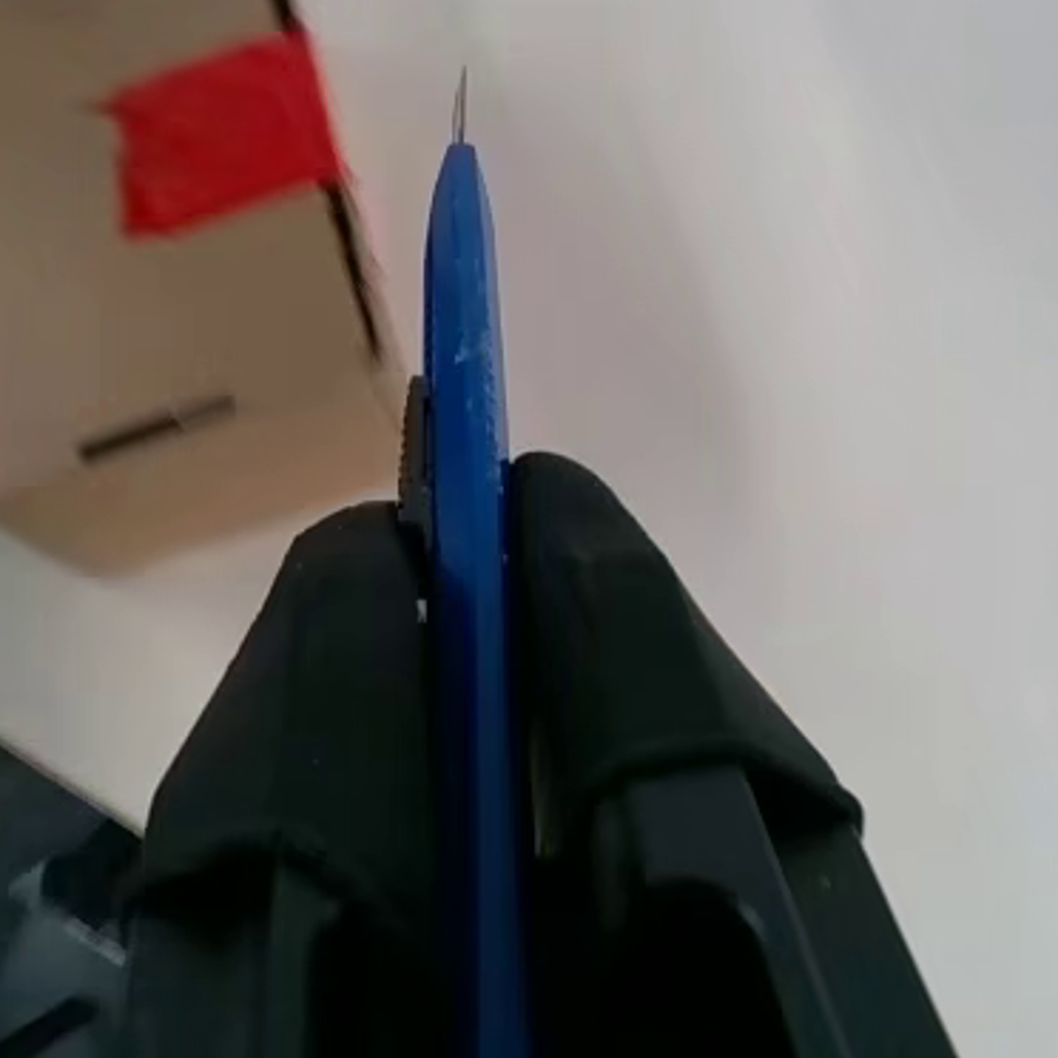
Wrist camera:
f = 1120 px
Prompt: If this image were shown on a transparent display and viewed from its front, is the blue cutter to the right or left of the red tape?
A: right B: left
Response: A

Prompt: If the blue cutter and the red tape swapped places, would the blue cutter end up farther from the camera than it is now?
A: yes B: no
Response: A

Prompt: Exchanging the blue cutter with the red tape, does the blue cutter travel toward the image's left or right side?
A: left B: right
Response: A

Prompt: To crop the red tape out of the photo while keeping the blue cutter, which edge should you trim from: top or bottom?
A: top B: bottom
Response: A

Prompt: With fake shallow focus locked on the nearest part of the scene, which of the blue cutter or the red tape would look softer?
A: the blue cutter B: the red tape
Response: B

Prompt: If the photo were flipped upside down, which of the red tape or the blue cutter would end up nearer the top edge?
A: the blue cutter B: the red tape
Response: A

